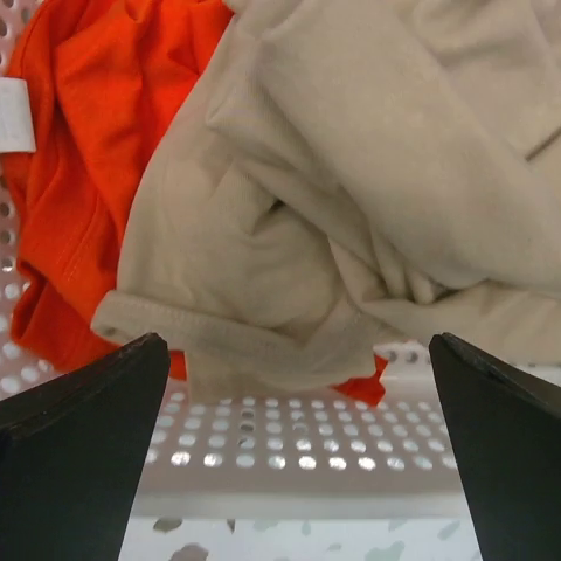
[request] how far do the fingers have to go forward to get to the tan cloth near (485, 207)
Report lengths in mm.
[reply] 19
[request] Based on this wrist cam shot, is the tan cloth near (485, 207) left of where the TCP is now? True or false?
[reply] false
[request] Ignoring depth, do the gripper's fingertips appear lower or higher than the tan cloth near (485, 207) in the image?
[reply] lower
